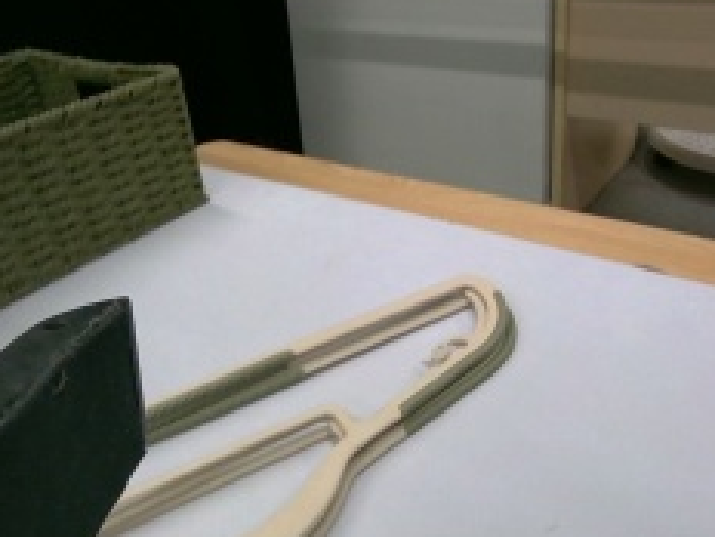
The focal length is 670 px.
Estimate depth: the point at <266, 371>. Round it. Reply in plain English. From the lens, the point at <266, 371> is about 39 centimeters away.
Estimate depth: the point at <281, 155>. Round it. Reply in plain English. From the lens, the point at <281, 155> is about 73 centimeters away.
Estimate depth: the point at <288, 242>. Round it. Reply in plain English. From the lens, the point at <288, 242> is about 53 centimeters away.
Estimate depth: the point at <423, 337>. Round it. Reply in plain English. From the lens, the point at <423, 337> is about 41 centimeters away.
Estimate depth: the point at <386, 16>. Round it. Reply in plain English. From the lens, the point at <386, 16> is about 167 centimeters away.
